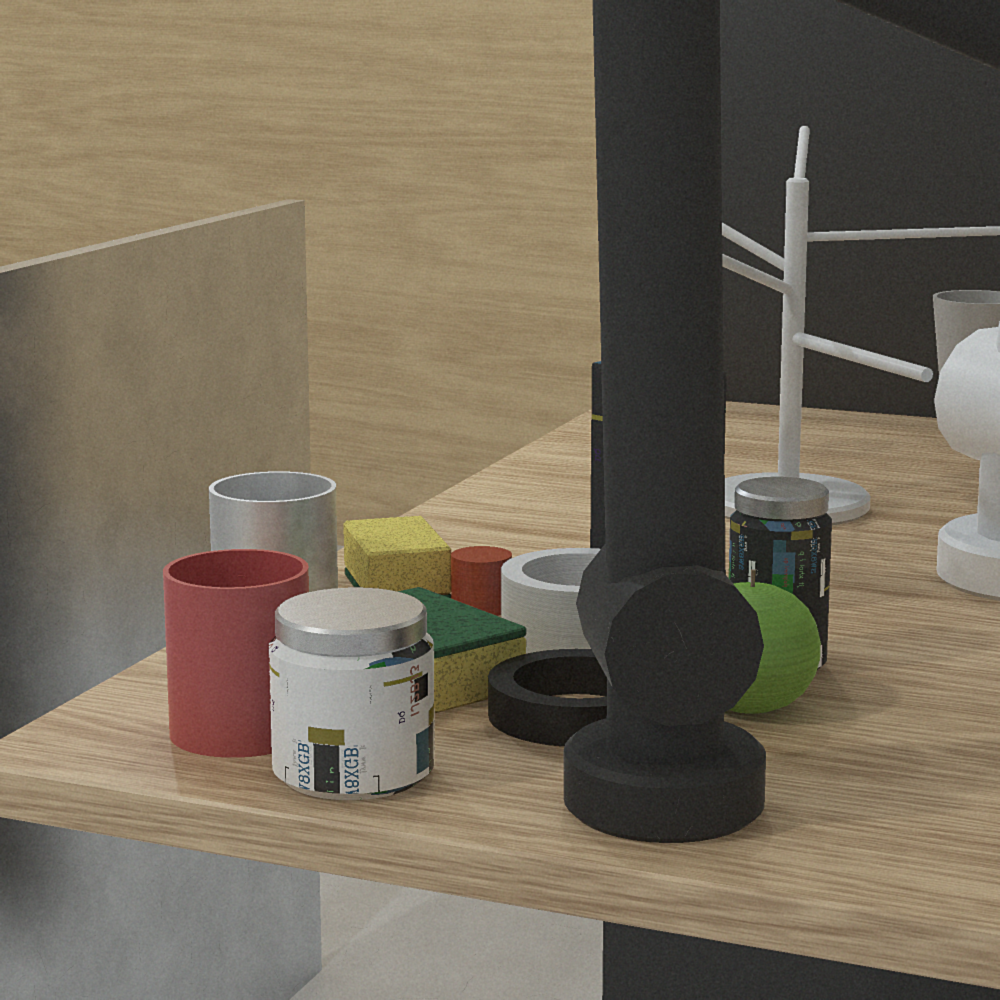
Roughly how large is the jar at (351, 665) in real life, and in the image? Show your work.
Real size ≈ 11.9 cm
Edge pixels: (350, 588), (353, 799)
Apparent size = √((353 − 350)² + (799 − 588)²) = 211 px
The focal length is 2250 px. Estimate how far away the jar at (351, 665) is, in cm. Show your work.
Distance = focal length × real size / apparent size = 2250 × 11.9 / 211 = 126.9 cm
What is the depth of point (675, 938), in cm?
235.3
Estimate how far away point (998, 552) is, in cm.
153.7
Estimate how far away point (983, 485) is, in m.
1.57
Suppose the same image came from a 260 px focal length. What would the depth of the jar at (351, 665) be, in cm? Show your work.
Distance = focal length × real size / apparent size = 260 × 11.9 / 211 = 14.7 cm
